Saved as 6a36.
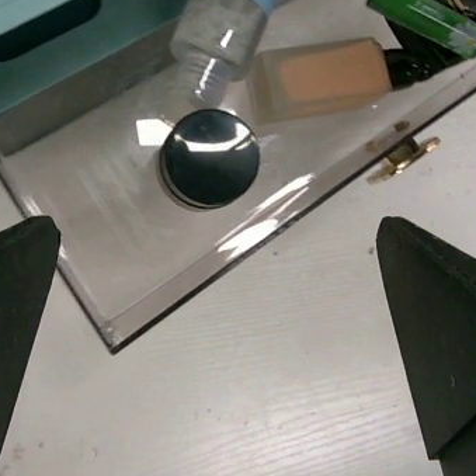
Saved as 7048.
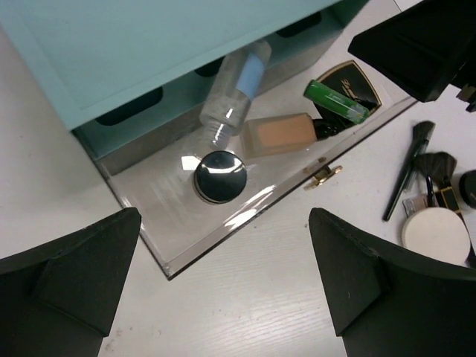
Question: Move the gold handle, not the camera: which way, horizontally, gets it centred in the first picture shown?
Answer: left

